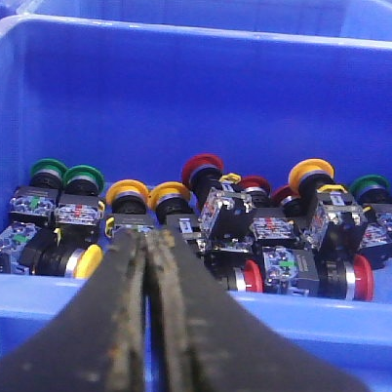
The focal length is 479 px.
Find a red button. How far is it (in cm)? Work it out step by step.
Position in the image: (203, 170)
Opposite edges: (190, 190), (215, 155)
Apparent size = √((215 − 190)² + (190 − 155)²) = 43 px
True size ≈ 3.9 cm
Depth = focal length × true size ÷ apparent size = 479 × 3.9 ÷ 43 = 43.4 cm
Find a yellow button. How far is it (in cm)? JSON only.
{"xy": [311, 175], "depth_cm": 41.7}
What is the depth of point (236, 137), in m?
0.454
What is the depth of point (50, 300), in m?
0.138
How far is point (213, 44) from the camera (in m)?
0.416
